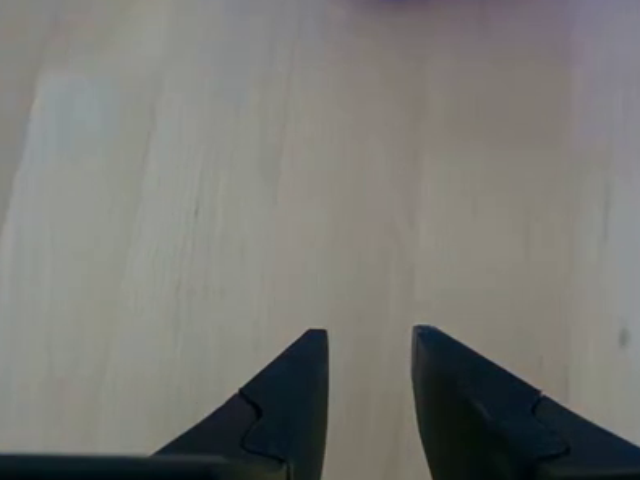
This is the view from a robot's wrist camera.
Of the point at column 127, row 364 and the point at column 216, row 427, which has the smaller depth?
the point at column 216, row 427
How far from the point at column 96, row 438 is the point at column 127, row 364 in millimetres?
25 millimetres
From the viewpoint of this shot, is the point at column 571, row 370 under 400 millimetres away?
yes
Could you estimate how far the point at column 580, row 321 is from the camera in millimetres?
162 millimetres
